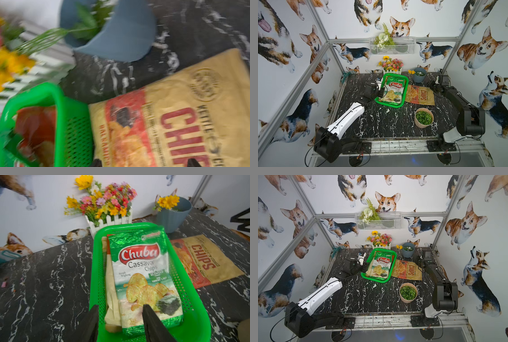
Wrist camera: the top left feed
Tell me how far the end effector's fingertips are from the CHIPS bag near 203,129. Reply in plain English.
0.147 metres away.

